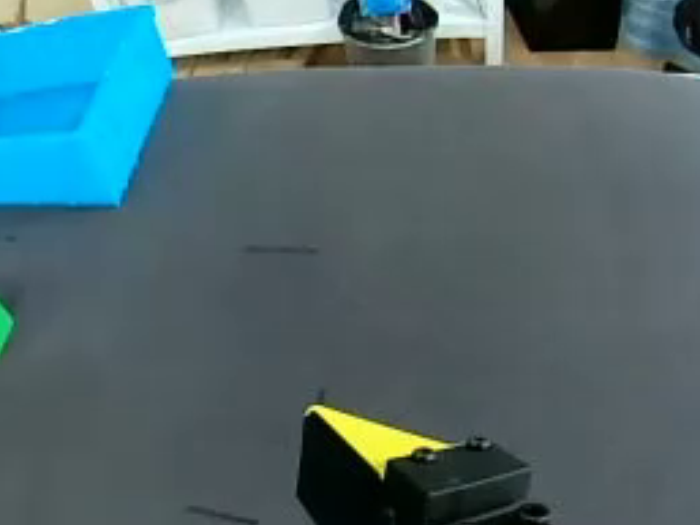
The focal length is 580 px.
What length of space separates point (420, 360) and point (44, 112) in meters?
0.396

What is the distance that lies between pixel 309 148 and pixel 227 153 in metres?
0.060

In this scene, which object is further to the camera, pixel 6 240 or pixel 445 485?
pixel 6 240

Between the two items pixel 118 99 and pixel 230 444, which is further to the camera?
pixel 118 99

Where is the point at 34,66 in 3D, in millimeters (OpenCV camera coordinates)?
(-285, -186, 455)

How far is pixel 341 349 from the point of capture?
0.307 metres

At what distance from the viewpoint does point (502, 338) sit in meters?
0.304

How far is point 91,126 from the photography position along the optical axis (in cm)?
33.2

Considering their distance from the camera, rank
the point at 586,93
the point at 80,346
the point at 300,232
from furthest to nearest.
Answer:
the point at 586,93 → the point at 300,232 → the point at 80,346

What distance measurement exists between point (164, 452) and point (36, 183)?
223 mm

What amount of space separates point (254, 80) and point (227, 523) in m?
0.342

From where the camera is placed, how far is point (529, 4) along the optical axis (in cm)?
153.0

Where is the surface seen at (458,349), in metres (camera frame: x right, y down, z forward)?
(0.060, 0.045, 0.302)

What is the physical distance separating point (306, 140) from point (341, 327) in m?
0.154

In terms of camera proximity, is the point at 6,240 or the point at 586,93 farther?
the point at 586,93

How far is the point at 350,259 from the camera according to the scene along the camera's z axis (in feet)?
1.121

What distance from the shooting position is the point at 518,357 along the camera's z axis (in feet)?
0.974

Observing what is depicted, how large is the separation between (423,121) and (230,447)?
25.7 centimetres

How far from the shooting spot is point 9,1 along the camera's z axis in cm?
231.0

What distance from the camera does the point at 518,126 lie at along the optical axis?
0.397 m

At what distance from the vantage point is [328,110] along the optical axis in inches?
16.65

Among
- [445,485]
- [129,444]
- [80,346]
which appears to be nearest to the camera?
[445,485]

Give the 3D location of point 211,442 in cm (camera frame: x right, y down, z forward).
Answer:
(-6.6, 9.2, 27.9)
